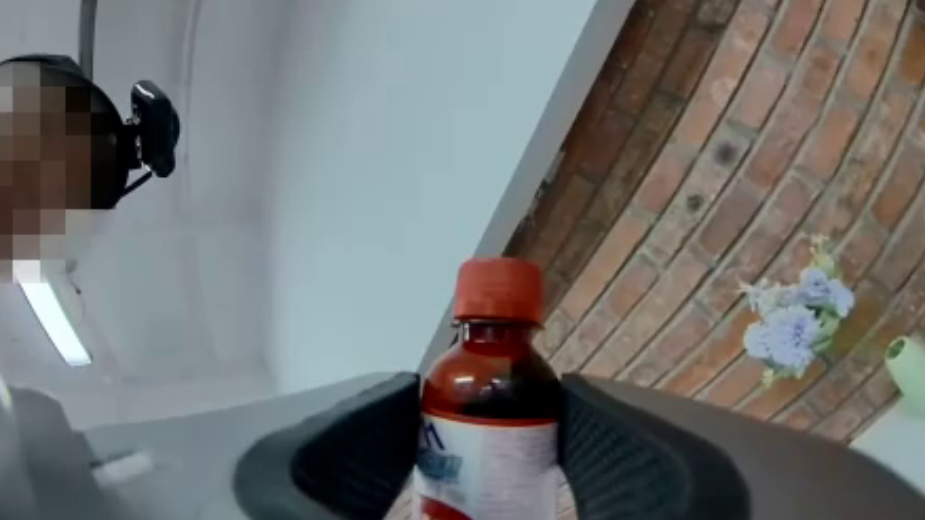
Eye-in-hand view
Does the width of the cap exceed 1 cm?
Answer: Yes
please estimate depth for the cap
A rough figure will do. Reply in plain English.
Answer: Seen from the camera, the cap lies at a depth of 9 cm.
